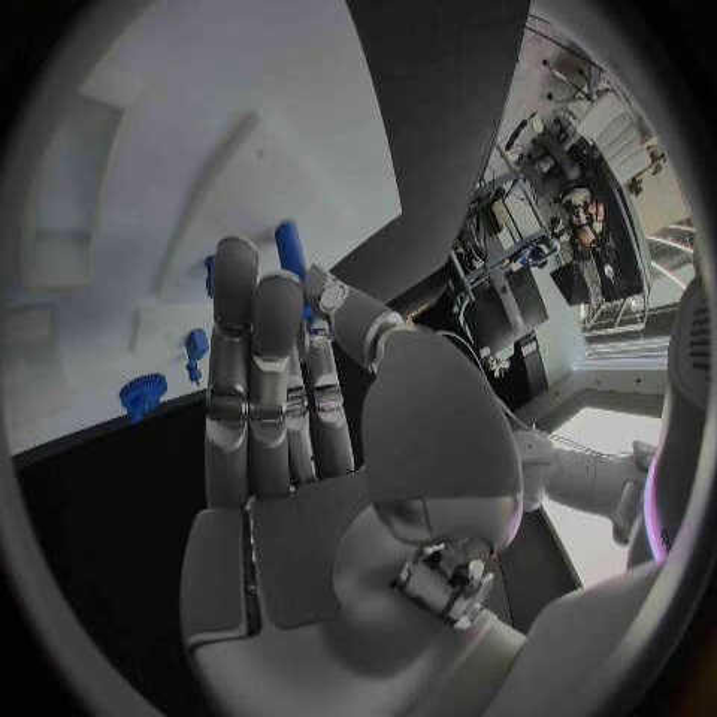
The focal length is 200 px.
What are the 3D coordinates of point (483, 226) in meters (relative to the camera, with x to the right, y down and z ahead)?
(0.818, -0.661, 1.003)

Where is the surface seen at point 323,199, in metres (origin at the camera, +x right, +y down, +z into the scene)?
(-0.020, -0.086, 0.119)

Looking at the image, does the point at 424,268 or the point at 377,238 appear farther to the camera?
the point at 424,268

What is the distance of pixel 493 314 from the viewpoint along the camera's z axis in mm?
998

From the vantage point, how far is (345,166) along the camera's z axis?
0.10 metres

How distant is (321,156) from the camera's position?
0.09 meters

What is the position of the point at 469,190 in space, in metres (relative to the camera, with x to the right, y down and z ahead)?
(0.154, -0.177, 0.204)

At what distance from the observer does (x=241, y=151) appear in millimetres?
63

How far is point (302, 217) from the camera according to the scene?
0.12 m

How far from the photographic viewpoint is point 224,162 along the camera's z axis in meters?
0.06

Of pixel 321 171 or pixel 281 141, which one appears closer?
pixel 281 141

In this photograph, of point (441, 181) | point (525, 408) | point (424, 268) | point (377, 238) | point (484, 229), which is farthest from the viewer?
point (525, 408)

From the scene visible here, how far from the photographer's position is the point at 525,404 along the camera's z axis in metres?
2.51

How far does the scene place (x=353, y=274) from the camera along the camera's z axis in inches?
10.88

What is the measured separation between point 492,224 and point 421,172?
48.57 inches

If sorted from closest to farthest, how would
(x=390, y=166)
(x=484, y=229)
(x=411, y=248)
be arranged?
(x=390, y=166) → (x=411, y=248) → (x=484, y=229)

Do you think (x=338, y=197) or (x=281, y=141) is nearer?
(x=281, y=141)

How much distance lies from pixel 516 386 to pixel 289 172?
364.2 centimetres

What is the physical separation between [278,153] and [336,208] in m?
0.07

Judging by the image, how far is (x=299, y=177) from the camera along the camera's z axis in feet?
0.31

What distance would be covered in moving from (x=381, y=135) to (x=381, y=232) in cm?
11.8

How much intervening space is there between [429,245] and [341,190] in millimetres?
266
